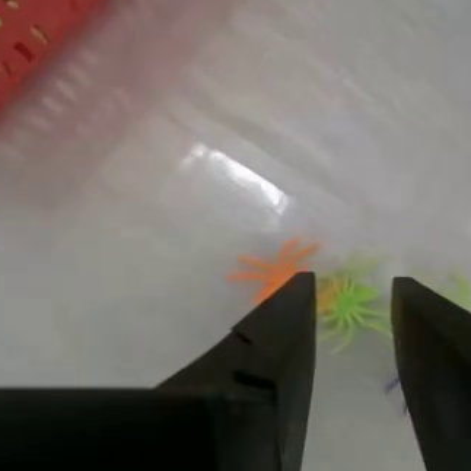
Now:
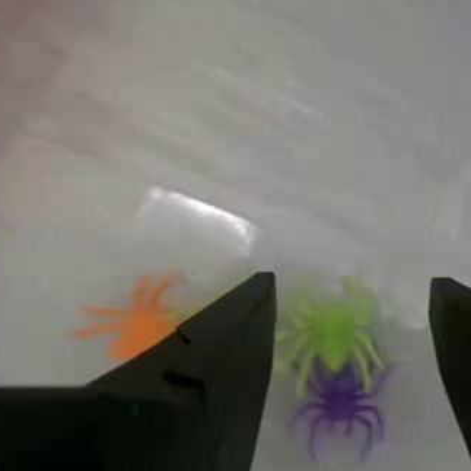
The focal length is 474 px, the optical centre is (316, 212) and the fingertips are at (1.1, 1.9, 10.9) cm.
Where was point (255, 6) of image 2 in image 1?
[394, 9]
